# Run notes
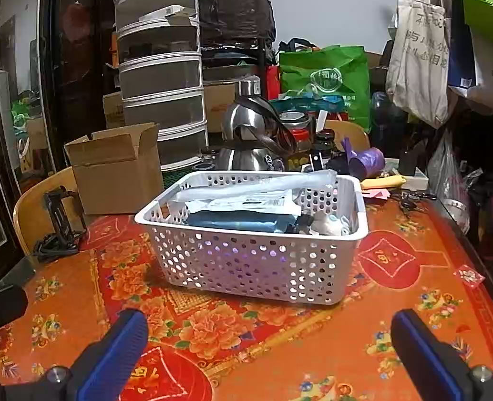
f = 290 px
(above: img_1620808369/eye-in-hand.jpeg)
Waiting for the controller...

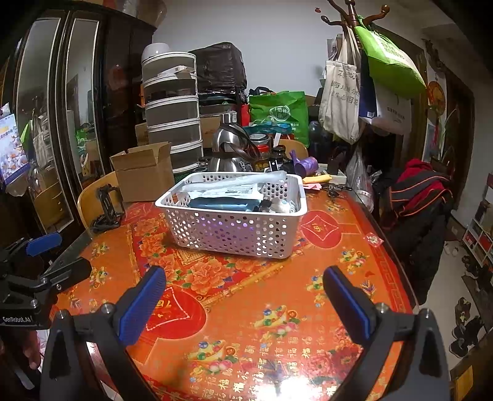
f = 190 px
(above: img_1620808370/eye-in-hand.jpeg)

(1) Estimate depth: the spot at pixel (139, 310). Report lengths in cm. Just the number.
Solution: 7
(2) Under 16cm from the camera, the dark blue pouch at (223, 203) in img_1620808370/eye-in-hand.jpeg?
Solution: No
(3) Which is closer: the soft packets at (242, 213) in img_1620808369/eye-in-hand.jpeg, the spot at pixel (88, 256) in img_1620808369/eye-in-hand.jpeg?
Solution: soft packets at (242, 213) in img_1620808369/eye-in-hand.jpeg
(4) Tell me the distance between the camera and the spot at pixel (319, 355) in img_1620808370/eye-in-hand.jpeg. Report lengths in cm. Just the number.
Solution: 20
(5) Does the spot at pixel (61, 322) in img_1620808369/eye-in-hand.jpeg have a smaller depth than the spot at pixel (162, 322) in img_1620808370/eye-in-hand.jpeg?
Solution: No
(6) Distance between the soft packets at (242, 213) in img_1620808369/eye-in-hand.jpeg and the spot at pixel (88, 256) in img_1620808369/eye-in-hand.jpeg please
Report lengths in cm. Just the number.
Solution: 37
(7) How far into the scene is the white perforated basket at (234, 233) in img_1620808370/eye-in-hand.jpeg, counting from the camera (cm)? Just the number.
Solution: 35
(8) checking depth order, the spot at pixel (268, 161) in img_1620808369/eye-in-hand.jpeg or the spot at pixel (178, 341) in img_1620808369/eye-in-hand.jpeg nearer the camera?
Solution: spot at pixel (178, 341) in img_1620808369/eye-in-hand.jpeg
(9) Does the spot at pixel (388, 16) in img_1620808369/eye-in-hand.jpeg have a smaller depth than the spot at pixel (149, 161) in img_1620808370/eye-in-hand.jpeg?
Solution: No
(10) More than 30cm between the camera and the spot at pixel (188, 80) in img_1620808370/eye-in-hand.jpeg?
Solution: Yes
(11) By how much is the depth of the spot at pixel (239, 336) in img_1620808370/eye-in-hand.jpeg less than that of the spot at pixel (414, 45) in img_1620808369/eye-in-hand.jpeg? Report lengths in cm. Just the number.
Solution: 44
